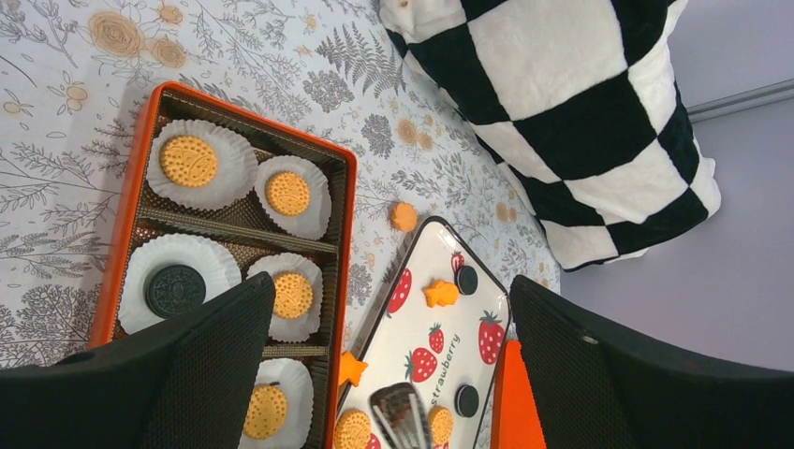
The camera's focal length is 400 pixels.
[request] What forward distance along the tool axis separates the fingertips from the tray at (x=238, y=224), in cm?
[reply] 15.0 cm along the approach axis.
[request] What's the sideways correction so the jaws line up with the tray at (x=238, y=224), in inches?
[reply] Looks like 5.5 in left.
